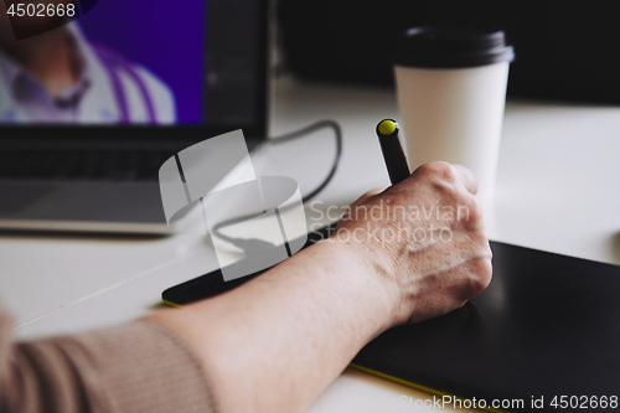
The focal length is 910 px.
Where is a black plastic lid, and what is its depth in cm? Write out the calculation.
Position in the image: (451, 47)
Edges: (394, 47), (511, 47)
Size in the image = 511 - 394 = 117 px
Physical size ~ 8.8 cm
Depth = focal length * physical size / size in the image = 910 * 8.8 / 117 = 68.4 cm
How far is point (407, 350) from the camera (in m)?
0.503
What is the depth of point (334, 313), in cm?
49.2
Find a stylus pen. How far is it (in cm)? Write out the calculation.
Position in the image: (392, 150)
Edges: (385, 119), (401, 181)
Size in the image = sqrt((401 - 385)**2 + (181 - 119)**2) = 64 px
Physical size ~ 4.0 cm
Depth = focal length * physical size / size in the image = 910 * 4.0 / 64 = 56.9 cm
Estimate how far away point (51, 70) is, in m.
0.831
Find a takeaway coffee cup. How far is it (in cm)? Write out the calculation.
Position in the image: (453, 97)
Edges: (442, 27), (480, 200)
Size in the image = sqrt((480 - 442)**2 + (200 - 27)**2) = 177 px
Physical size ~ 13.6 cm
Depth = focal length * physical size / size in the image = 910 * 13.6 / 177 = 69.9 cm
